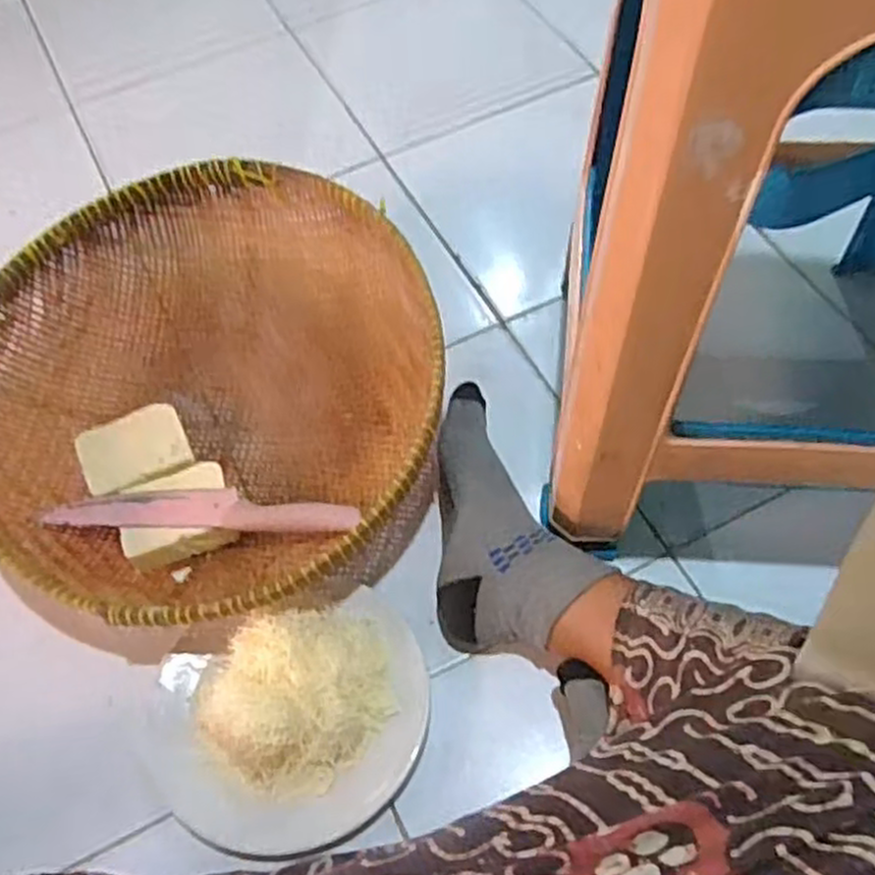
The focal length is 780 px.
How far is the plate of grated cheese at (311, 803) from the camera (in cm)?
61.1
